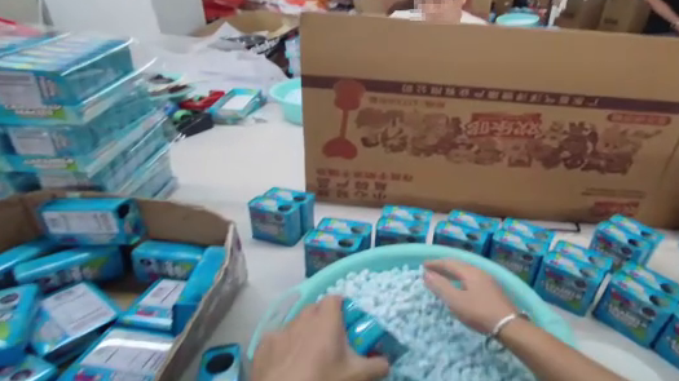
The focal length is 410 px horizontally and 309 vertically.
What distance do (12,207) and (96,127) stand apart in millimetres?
178

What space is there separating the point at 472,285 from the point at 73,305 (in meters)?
0.52

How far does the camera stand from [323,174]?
846mm

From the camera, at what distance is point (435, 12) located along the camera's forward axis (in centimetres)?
108.1

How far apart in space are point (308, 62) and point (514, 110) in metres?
0.36

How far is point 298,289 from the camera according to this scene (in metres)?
0.58

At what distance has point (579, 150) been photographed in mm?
670

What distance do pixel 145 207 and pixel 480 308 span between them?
0.49 m

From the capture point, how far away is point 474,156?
28.50 inches

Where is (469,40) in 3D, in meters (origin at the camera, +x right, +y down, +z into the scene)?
(0.195, -0.304, 0.559)

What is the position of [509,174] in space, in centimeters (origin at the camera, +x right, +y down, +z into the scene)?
(32.1, -3.2, 74.4)

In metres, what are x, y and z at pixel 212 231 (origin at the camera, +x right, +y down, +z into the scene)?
(-0.172, 0.067, 0.686)

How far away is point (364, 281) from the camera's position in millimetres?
606

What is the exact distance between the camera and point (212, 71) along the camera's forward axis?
1551mm

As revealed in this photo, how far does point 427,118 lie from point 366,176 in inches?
8.28

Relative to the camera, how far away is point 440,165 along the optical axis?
2.478ft

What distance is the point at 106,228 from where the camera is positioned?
2.217ft

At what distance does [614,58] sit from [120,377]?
831 mm
